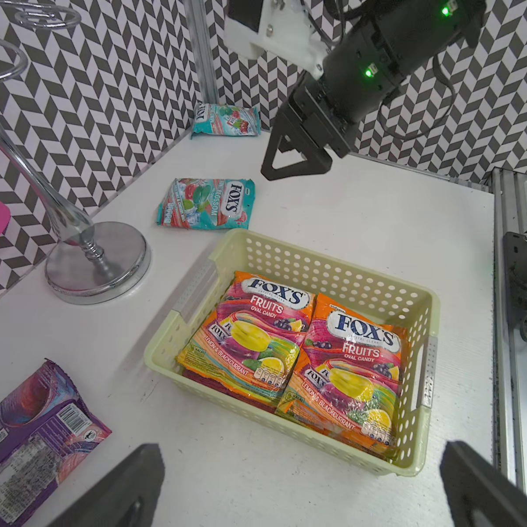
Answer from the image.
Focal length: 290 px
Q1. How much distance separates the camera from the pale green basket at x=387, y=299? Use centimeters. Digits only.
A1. 40.0

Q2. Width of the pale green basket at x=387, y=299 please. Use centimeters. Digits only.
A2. 28.7

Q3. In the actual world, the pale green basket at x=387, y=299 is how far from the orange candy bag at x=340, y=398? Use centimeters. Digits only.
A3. 15.3

